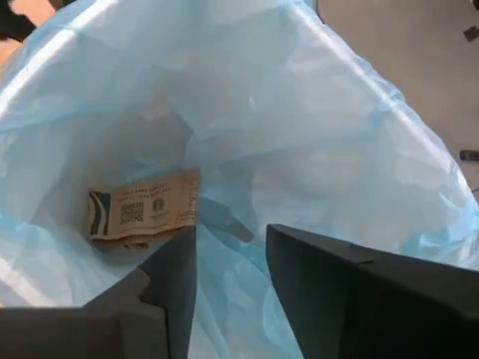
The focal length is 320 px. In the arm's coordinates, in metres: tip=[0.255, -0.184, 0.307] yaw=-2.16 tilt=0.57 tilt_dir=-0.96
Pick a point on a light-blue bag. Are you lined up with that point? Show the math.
Light-blue bag: at (343, 175)
Spot straight below the gripper: (151, 237)
Error right in the picture ≈ 0.080 m
Error up in the picture ≈ 0.033 m
Picture right, in the arm's axes = (cos(yaw), sin(yaw)) = (cos(-2.16), sin(-2.16)) = (-0.556, -0.831)
Picture up, in the arm's axes = (-sin(yaw), cos(yaw)) = (0.831, -0.556)
Move = error right × picture right + error up × picture up = 0.080 × (-0.556, -0.831) + 0.033 × (0.831, -0.556) = (-0.017, -0.085) m
Target = tip + move = (0.255, -0.184) + (-0.017, -0.085) = (0.238, -0.269) m
Length of the move = √((-0.017)² + (-0.085)²) = 0.087 m
Lined up (within 0.02 m)? 0.087 ≥ 0.02, so no
